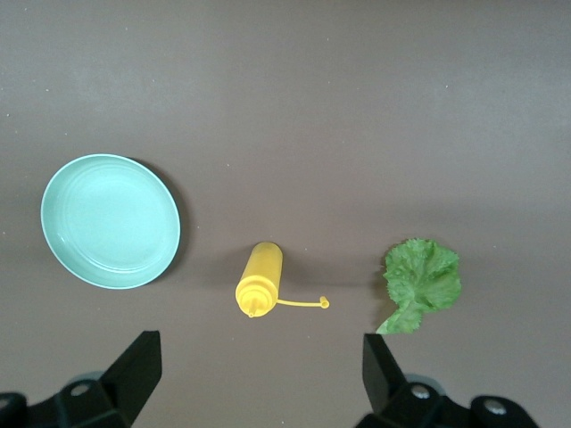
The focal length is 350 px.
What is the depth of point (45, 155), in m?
0.490
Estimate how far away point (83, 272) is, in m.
0.508
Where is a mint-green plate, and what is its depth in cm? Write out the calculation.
Pixel: (110, 214)
Opposite edges: (59, 170), (161, 272)
Span in the image = √((161 − 59)² + (272 − 170)²) = 144 px
Actual span ≈ 19.8 cm
Distance from the camera = focal length × actual span ÷ span in the image = 350 × 19.8 ÷ 144 = 48.1 cm
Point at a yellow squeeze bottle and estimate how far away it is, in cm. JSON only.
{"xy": [259, 285], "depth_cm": 37.2}
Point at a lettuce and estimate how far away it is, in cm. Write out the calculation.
Pixel: (421, 274)
Opposite edges: (416, 329), (427, 240)
Span in the image = √((427 − 416)² + (329 − 240)²) = 90 px
Actual span ≈ 13.9 cm
Distance from the camera = focal length × actual span ÷ span in the image = 350 × 13.9 ÷ 90 = 54.1 cm
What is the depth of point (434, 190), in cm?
49.4
